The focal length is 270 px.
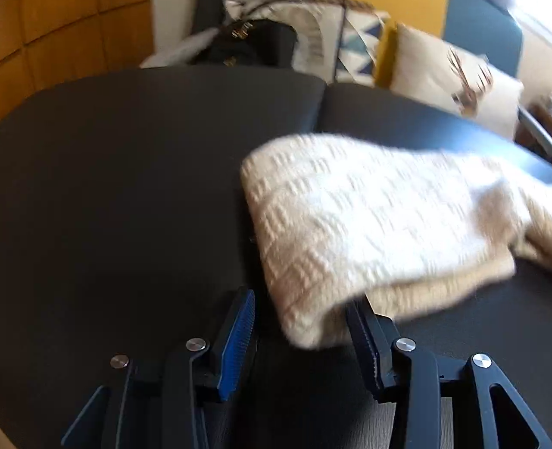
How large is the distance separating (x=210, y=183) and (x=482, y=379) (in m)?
0.204

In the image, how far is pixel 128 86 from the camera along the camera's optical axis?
0.355 meters

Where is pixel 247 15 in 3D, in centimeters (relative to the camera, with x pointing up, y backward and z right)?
(60.5, -58.9, -9.8)

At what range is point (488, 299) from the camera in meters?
0.139

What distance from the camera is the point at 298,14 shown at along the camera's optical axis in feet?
1.858

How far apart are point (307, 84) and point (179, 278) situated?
327 mm

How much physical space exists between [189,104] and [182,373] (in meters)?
0.315

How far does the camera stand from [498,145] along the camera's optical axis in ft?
0.966

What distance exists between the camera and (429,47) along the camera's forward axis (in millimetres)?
551

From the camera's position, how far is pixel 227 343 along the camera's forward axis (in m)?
0.078

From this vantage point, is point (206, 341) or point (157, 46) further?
point (157, 46)

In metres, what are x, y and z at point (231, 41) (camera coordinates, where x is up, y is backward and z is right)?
(0.494, -0.587, -0.132)

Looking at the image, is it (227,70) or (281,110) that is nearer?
(281,110)

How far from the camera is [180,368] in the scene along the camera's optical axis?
6.5 cm

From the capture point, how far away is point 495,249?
135mm

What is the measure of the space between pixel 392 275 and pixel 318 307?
37mm

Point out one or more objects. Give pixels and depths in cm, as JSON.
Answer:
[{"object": "black table", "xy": [109, 197], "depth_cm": 19.0}]

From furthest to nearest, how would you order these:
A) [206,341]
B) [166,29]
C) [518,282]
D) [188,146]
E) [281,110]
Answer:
[166,29] > [281,110] > [188,146] > [518,282] > [206,341]
